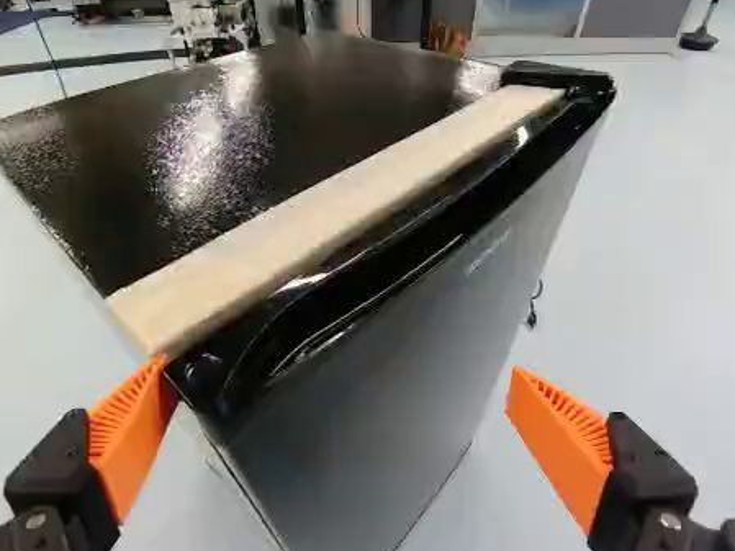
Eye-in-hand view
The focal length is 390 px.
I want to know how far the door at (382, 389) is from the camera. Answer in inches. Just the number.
11.5
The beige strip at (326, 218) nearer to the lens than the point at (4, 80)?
Yes
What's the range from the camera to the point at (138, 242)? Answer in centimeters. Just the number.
22.8
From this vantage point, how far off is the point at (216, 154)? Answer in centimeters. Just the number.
30.7
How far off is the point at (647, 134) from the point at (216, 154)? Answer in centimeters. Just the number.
266.0
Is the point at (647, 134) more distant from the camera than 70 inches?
Yes
